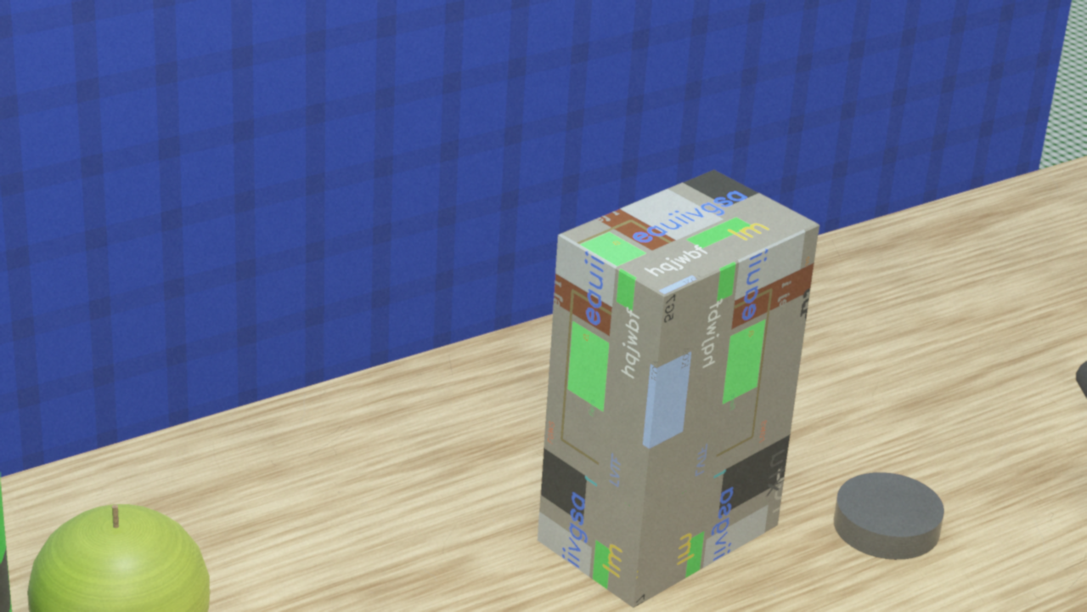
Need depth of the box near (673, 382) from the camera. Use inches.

37.1

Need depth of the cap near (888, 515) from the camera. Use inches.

41.1

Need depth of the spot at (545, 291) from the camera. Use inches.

61.6

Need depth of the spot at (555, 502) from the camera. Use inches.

39.9

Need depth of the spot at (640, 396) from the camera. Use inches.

37.2

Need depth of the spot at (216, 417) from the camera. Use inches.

43.5

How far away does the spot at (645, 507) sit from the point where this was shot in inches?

38.2

